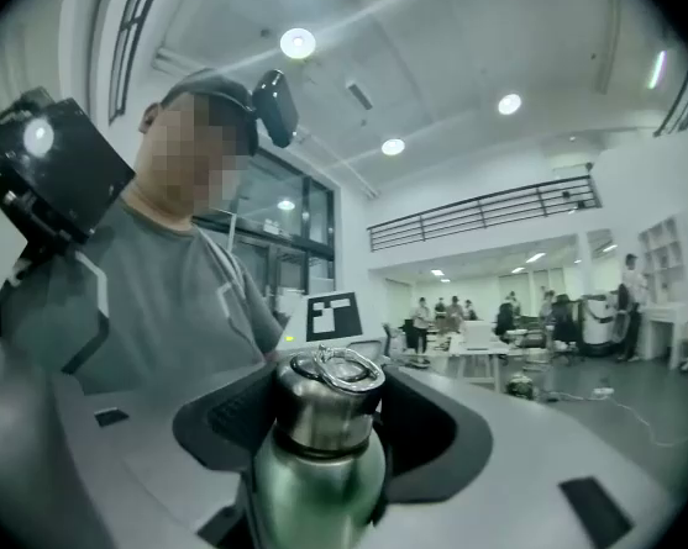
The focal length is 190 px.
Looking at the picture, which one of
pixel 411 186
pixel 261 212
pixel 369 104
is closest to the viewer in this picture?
pixel 369 104

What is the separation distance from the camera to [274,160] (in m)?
4.026

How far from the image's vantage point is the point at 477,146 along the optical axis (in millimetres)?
4048

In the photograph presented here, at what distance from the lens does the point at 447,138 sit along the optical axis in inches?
158.62

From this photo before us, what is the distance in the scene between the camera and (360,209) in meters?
5.584

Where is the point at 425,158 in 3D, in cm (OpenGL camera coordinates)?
(236.4, 329.6, -465.6)

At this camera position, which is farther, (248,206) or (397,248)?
(397,248)

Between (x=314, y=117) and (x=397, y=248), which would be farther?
(x=397, y=248)

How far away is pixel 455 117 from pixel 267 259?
5.669 meters

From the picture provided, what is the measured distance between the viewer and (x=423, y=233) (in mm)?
4954

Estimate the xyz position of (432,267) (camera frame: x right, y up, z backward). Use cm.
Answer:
(260.8, 21.5, -524.2)

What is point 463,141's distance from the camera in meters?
4.017

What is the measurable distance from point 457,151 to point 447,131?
0.739 metres

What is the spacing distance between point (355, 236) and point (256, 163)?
124.48 inches

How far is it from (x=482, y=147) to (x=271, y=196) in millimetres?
5893

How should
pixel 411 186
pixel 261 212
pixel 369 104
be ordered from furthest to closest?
pixel 411 186
pixel 261 212
pixel 369 104

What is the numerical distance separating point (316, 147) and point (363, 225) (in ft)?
8.548

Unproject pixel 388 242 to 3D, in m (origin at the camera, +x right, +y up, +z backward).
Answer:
(1.335, 0.957, -5.504)

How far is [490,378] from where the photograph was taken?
164.3 cm

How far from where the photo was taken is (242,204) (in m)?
3.411

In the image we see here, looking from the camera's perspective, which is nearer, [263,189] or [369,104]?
[369,104]

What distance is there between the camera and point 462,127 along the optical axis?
367.7 cm

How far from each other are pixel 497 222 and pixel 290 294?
523.9 centimetres
